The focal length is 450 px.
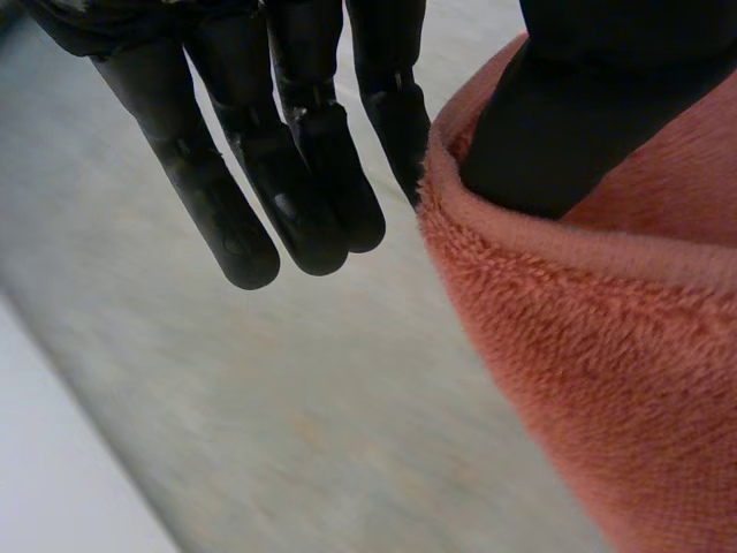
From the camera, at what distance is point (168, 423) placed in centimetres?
64.4

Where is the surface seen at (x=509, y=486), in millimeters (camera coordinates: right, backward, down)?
(163, -524, 241)

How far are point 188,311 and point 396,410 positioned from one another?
35.8 cm

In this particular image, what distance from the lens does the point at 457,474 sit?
54.0 centimetres

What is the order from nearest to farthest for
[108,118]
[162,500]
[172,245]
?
[162,500] < [172,245] < [108,118]

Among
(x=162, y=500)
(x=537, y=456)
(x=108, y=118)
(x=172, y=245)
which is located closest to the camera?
(x=537, y=456)

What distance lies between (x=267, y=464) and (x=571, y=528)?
373 millimetres

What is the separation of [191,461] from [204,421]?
0.06 meters

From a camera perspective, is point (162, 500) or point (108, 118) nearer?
point (162, 500)

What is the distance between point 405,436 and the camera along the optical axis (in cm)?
56.8

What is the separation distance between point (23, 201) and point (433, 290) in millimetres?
805

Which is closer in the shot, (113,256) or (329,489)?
(329,489)

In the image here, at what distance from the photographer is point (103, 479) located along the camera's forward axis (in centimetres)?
61.1

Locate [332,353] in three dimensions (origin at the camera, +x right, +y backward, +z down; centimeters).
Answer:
(-5.2, -62.6, 10.0)

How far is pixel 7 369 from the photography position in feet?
2.22

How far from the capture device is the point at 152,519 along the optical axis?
60.0 cm

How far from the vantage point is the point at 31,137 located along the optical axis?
2.993ft

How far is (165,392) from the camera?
26.07 inches

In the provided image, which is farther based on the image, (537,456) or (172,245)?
(172,245)

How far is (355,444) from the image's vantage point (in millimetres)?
578

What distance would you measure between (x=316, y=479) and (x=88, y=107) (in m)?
0.85

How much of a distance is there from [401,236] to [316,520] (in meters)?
0.39

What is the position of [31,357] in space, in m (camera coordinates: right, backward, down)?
(-0.546, -0.724, 0.125)
